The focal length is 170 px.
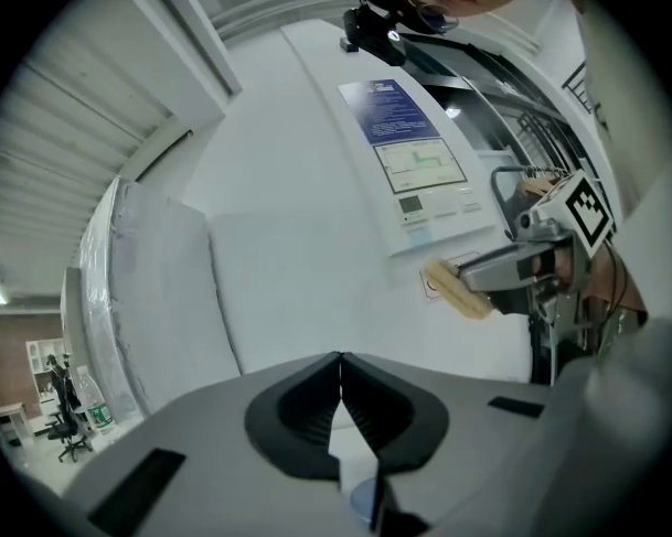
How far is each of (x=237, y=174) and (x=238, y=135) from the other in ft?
0.873

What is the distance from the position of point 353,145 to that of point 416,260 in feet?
1.523

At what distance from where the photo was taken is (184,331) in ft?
1.113

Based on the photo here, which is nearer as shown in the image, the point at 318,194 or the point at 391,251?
the point at 391,251

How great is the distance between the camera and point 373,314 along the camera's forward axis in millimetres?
496

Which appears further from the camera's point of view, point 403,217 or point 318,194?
point 318,194

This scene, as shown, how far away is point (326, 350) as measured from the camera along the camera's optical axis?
49.2cm

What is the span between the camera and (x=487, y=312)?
136 mm

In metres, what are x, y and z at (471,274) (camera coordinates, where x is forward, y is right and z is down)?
(0.140, 0.136, 0.005)

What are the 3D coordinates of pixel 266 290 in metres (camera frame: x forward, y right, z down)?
(0.523, -0.230, 0.073)

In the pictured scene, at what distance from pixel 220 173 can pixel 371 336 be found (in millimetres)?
897

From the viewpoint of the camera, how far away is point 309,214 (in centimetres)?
53.9

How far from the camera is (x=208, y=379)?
1.139ft

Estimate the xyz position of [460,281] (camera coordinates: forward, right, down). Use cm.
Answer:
(14.8, 12.9, 1.3)

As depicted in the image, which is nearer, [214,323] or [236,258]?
[214,323]

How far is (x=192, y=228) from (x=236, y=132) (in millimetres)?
556

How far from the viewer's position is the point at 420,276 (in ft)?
1.631

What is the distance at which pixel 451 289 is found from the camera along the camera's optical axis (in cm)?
15.1

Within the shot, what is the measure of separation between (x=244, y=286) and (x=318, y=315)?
0.908 feet

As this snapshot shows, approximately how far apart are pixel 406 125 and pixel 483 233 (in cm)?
50.6

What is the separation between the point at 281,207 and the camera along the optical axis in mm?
549
